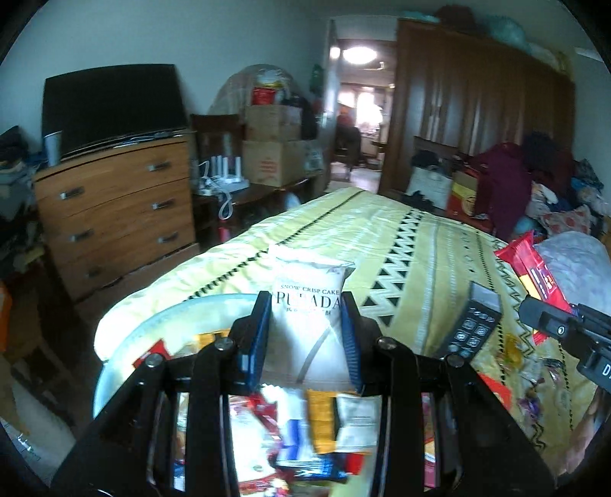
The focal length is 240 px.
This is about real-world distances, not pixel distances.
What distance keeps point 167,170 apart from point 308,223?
0.684 m

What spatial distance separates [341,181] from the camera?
3561mm

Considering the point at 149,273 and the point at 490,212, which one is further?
the point at 490,212

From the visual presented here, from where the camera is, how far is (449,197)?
4.962 feet

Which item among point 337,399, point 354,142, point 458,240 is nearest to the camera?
point 337,399

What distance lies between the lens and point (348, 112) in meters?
4.043

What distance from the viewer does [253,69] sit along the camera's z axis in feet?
4.729

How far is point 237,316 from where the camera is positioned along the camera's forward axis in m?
0.315

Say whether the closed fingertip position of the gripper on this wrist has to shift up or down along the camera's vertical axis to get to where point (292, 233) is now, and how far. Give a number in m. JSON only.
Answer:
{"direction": "up", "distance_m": 0.065}

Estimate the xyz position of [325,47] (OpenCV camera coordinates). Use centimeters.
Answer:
(27.5, -224.2, 197.5)

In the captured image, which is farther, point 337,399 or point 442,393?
point 337,399

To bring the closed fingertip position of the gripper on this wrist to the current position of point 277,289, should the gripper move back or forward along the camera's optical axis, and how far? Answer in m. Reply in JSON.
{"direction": "back", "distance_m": 0.025}

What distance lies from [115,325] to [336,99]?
2674mm

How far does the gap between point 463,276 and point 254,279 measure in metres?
0.666

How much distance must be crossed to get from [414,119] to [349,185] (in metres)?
1.732

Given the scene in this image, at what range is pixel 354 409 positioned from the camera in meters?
0.196

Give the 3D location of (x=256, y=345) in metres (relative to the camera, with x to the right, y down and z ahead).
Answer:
(-0.016, 0.036, 0.075)

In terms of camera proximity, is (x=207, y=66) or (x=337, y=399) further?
(x=207, y=66)

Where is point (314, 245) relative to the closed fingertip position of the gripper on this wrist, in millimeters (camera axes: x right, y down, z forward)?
(38, -28, 570)

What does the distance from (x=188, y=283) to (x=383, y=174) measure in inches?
77.49

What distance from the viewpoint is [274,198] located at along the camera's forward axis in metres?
1.582

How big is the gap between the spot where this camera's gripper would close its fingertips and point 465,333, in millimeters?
328

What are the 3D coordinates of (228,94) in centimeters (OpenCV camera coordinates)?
(-52.9, -107.7, 138.9)

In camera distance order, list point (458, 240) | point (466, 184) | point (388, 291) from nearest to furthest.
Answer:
point (388, 291)
point (458, 240)
point (466, 184)

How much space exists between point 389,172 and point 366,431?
2.102m

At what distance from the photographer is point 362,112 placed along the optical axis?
423.5 centimetres

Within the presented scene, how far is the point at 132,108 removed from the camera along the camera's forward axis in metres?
0.763
